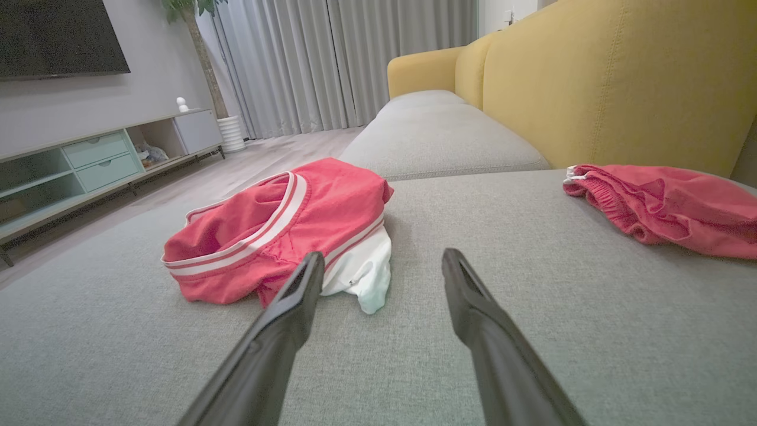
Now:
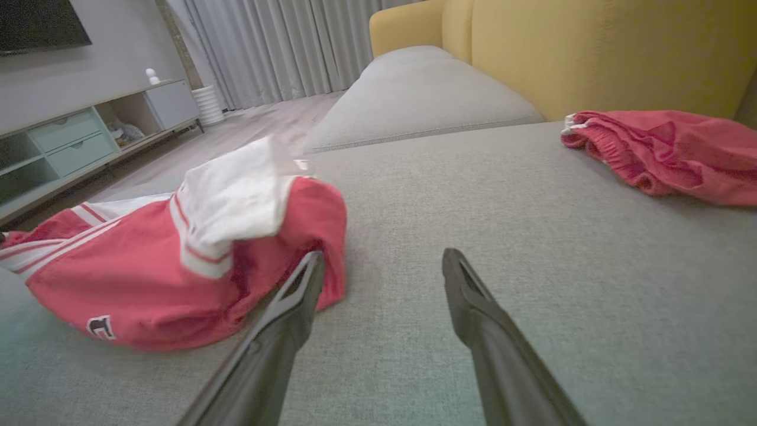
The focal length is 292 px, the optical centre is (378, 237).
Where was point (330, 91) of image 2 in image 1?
[346, 126]
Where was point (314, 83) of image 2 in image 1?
[332, 118]
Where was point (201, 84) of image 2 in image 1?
[226, 114]
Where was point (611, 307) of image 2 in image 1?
[604, 344]
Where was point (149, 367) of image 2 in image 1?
[179, 375]
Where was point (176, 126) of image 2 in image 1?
[199, 151]
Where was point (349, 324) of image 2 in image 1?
[364, 346]
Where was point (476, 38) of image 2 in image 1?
[487, 87]
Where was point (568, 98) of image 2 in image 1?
[572, 148]
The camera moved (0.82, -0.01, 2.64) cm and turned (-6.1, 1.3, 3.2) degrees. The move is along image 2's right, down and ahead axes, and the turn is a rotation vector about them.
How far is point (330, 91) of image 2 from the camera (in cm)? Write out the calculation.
Same point in image 1: (346, 126)
Lens distortion: small
Corrected for the turn = (346, 126) rotated by (6.1, -1.3, -3.2) degrees = (330, 91)
Disparity in x = 330 - 330 = 0 px, too small to triangulate
Depth by eye ≈ 359.2 cm
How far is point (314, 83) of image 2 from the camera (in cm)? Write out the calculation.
Same point in image 1: (332, 118)
Lens distortion: small
Corrected for the turn = (332, 118) rotated by (6.1, -1.3, -3.2) degrees = (315, 83)
Disparity in x = 315 - 314 = 1 px, too small to triangulate
Depth by eye ≈ 355.9 cm
